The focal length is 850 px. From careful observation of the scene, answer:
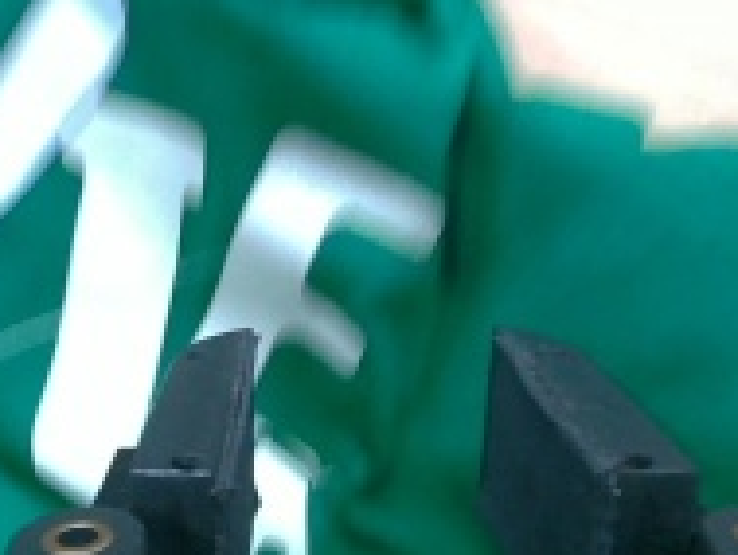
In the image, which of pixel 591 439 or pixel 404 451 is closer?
pixel 591 439

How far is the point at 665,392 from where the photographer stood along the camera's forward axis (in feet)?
0.459

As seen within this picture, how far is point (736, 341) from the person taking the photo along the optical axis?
0.146m

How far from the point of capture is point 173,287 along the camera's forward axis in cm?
15.1

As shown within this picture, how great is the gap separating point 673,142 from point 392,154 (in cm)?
5.9

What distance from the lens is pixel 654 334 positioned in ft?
0.486

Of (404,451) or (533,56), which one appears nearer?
(404,451)

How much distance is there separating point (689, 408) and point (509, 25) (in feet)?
0.363

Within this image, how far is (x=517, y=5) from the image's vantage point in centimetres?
21.5

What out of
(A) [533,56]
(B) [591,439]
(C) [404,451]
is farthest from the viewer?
(A) [533,56]

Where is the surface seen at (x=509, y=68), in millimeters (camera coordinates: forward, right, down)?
(196, 31, -46)

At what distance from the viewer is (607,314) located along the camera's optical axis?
15.2 centimetres

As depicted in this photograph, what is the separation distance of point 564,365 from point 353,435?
0.045 m

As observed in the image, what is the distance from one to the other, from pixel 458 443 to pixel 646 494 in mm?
57

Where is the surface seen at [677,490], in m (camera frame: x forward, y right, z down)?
(0.072, 0.026, 0.018)

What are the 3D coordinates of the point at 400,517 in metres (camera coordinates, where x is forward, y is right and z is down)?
(0.115, 0.004, 0.033)

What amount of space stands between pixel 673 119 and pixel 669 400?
0.075 m

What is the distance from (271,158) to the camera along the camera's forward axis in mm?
164

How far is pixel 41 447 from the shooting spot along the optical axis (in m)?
0.130

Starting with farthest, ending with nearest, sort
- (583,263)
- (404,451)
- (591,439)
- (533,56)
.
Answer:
1. (533,56)
2. (583,263)
3. (404,451)
4. (591,439)

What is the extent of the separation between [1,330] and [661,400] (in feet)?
0.370

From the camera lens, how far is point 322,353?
0.460ft
